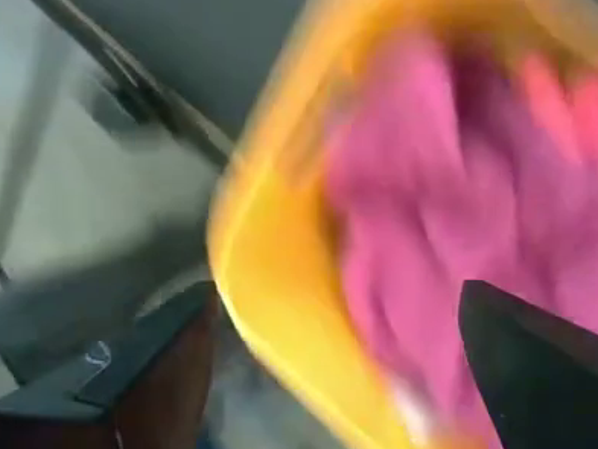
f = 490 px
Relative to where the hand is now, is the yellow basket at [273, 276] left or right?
left
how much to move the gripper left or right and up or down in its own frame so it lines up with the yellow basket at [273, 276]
Left: 27 mm, down: 54 mm.
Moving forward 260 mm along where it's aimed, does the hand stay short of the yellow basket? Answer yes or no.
No.
